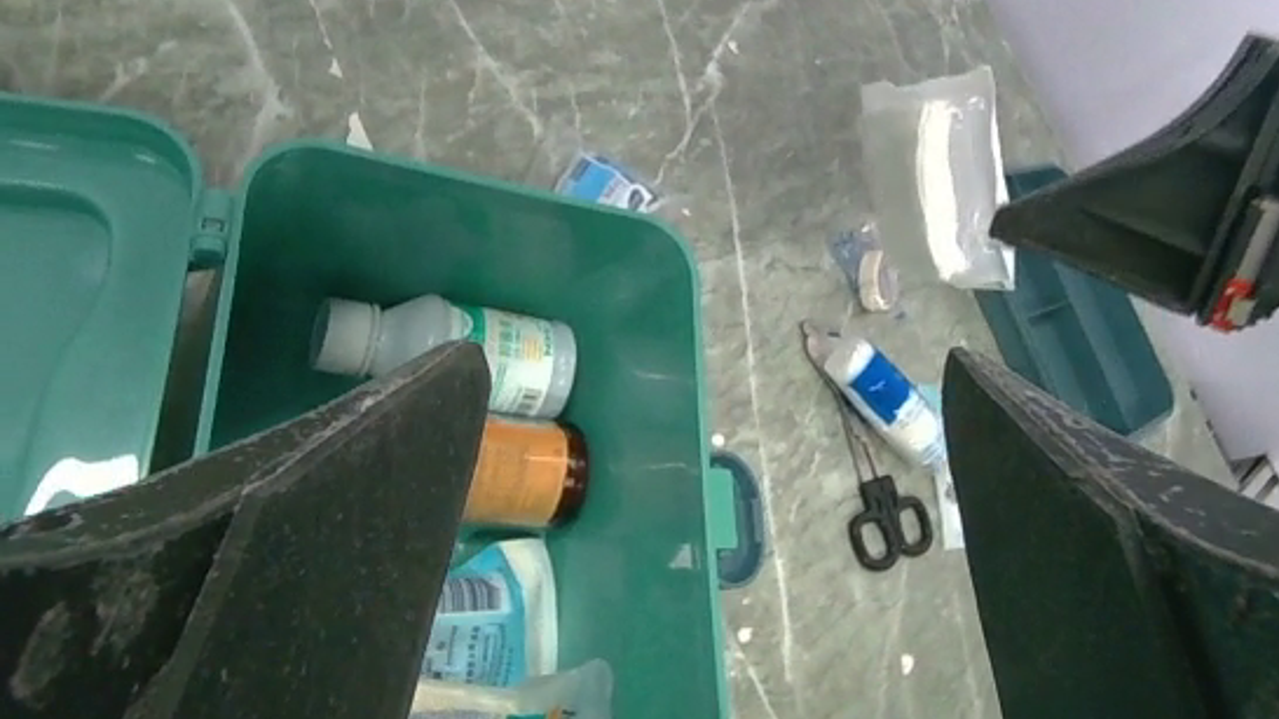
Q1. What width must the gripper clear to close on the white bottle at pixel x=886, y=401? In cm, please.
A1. roughly 3.2 cm

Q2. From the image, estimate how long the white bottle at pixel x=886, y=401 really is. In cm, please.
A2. roughly 9.8 cm

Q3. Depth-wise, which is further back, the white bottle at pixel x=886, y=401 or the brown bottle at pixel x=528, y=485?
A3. the white bottle

